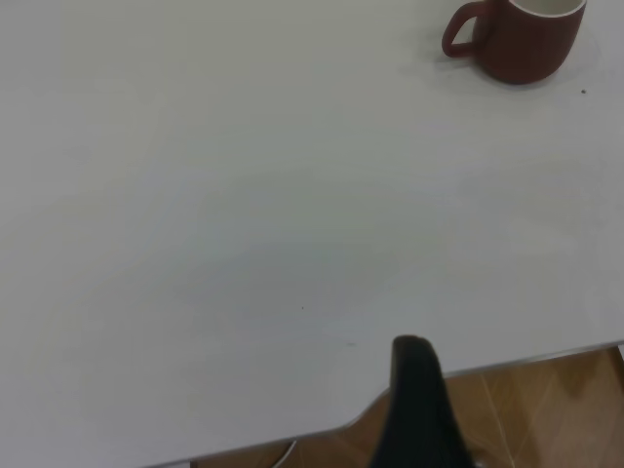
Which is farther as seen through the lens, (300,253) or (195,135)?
(195,135)

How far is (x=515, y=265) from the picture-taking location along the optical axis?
0.51 m

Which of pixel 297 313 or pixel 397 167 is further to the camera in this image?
pixel 397 167

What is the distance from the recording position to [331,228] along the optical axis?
1.725ft

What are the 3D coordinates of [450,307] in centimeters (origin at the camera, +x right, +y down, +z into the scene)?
(10.9, 5.5, 49.5)

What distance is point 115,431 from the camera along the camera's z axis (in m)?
0.45

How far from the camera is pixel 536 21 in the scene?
52.0 centimetres

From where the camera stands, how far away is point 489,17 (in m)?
0.56

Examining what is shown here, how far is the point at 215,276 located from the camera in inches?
19.96

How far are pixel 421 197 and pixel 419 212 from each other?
0.050 ft

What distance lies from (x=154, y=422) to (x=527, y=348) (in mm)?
297

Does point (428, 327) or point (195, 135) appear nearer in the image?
point (428, 327)

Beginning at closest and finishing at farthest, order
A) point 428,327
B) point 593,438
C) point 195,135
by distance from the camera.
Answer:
point 428,327 < point 195,135 < point 593,438

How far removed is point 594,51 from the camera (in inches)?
23.98

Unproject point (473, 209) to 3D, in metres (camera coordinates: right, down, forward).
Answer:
(0.138, -0.029, 0.534)

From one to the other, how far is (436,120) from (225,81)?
21.0 centimetres

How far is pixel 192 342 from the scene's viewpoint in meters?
0.48

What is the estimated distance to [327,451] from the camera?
119.8cm

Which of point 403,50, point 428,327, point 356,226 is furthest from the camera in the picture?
point 403,50

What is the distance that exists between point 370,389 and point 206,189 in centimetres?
22.9

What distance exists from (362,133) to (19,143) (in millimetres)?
321

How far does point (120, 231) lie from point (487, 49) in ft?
1.26

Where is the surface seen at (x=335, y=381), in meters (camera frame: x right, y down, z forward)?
(0.013, 0.111, 0.469)
